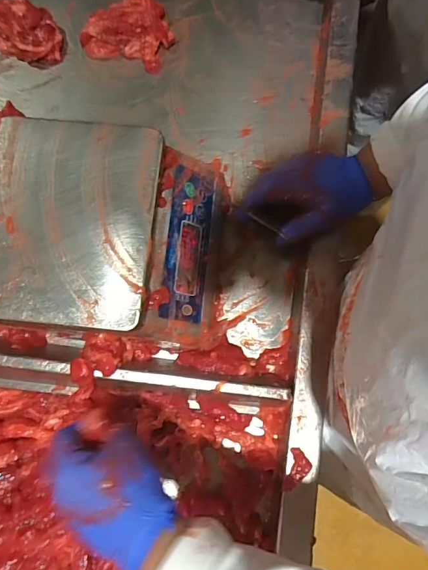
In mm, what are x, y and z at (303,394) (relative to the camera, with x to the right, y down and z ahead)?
(105, 129, 457)

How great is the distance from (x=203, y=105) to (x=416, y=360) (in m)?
0.472

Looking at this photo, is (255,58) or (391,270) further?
(255,58)

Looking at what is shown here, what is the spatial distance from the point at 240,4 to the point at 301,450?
630 millimetres

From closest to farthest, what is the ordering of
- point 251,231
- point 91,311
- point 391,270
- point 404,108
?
1. point 391,270
2. point 91,311
3. point 404,108
4. point 251,231

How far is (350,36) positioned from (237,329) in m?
0.435

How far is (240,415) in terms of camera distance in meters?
0.475

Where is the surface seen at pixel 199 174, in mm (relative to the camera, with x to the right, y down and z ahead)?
(-18, -136, 475)

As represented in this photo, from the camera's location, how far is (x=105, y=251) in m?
0.396

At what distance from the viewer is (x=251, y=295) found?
51.4 cm

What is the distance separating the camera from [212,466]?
466 mm

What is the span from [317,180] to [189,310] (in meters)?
0.212

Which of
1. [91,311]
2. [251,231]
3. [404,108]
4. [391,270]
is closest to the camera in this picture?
[391,270]

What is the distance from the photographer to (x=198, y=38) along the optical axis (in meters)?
0.571

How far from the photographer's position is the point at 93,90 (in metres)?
0.564

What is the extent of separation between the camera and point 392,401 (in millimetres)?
228

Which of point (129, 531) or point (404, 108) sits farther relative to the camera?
point (404, 108)

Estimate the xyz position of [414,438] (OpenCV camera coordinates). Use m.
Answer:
(0.104, 0.080, 0.205)

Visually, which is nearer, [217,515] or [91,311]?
[91,311]

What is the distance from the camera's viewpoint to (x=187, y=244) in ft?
1.517

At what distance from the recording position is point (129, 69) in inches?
22.39

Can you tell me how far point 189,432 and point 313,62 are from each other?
0.535 m

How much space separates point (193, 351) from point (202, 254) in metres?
0.121
